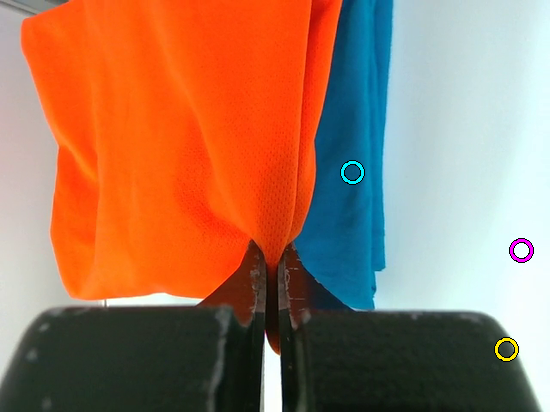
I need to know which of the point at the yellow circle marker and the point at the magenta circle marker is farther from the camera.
point at the magenta circle marker
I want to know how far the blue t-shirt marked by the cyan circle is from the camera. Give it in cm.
17.8
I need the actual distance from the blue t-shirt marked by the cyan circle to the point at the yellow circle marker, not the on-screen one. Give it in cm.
15.1
